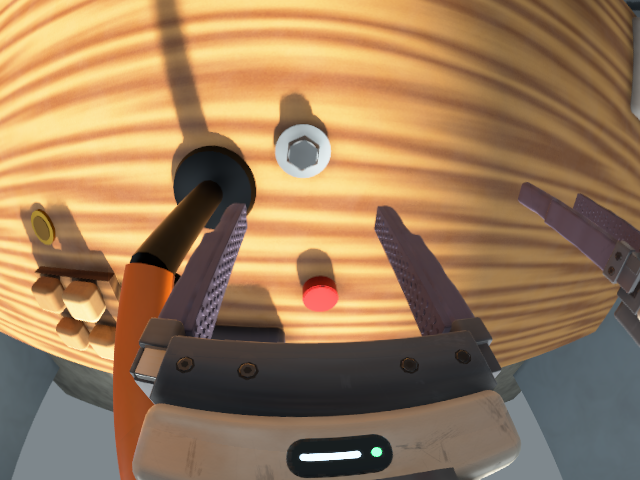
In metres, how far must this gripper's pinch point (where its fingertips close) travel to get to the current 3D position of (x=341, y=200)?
0.200

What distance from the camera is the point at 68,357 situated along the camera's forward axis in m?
0.555

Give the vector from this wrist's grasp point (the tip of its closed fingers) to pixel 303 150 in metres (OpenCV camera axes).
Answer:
(-0.014, -0.087, 0.129)

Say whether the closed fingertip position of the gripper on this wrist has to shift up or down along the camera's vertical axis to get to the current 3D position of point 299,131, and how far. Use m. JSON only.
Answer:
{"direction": "up", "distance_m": 0.114}

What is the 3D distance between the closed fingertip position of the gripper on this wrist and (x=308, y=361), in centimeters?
11.8

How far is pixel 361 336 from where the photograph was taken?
0.505 metres

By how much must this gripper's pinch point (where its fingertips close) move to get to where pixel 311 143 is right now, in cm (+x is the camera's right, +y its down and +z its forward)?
(-0.4, -9.4, 12.6)

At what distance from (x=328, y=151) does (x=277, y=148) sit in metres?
0.062

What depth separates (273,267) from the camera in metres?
0.409

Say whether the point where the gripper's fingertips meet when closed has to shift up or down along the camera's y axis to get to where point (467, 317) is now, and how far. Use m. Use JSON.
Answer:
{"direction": "down", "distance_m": 0.042}

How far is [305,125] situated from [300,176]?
0.212 feet

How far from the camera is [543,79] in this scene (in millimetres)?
268

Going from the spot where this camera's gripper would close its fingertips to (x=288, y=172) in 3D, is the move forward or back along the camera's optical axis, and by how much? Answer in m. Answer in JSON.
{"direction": "forward", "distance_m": 0.161}

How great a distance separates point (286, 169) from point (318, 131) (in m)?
0.061

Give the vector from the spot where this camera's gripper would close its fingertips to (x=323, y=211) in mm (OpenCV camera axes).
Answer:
(10, -24, 200)

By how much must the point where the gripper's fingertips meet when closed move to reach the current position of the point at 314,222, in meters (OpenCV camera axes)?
(-0.002, -0.009, 0.207)

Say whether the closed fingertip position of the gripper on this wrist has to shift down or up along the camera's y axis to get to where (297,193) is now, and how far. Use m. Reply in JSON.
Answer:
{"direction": "up", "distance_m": 0.046}

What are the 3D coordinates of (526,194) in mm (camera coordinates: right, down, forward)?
(159, -35, 165)

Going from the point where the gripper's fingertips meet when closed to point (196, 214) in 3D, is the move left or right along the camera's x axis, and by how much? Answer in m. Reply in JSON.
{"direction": "left", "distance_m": 0.116}

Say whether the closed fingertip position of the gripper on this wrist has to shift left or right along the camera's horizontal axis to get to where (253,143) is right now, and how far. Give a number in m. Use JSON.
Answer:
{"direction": "left", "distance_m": 0.077}
